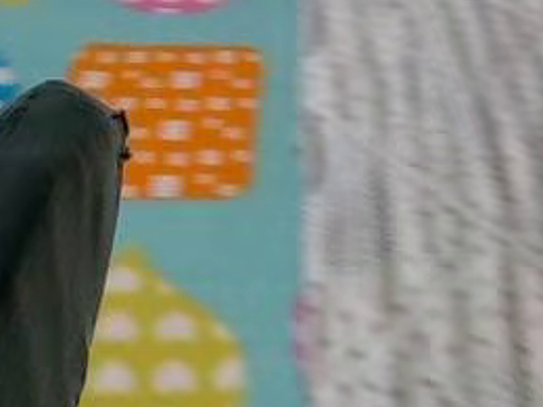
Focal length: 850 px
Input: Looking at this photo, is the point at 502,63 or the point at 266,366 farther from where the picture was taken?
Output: point at 502,63
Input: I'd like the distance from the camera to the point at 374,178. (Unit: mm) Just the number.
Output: 526
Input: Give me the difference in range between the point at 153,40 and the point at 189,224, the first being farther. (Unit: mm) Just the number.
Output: 98
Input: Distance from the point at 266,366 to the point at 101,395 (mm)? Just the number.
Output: 82
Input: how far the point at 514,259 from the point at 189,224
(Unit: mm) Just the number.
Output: 187
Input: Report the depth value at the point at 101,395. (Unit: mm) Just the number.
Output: 435
